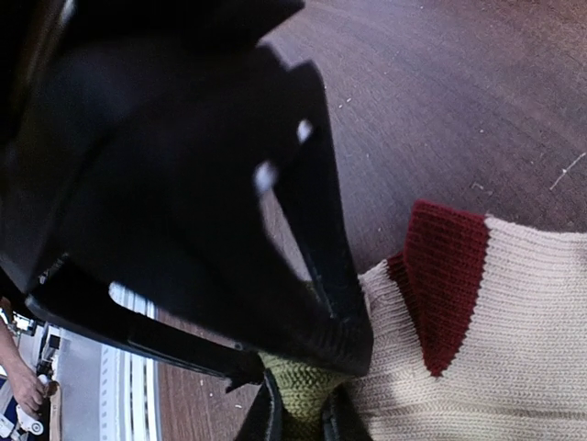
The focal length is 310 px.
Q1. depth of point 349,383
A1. roughly 0.085 metres

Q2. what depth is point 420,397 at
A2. roughly 0.073 metres

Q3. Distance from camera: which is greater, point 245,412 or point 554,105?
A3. point 245,412

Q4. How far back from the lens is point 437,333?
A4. roughly 0.076 metres

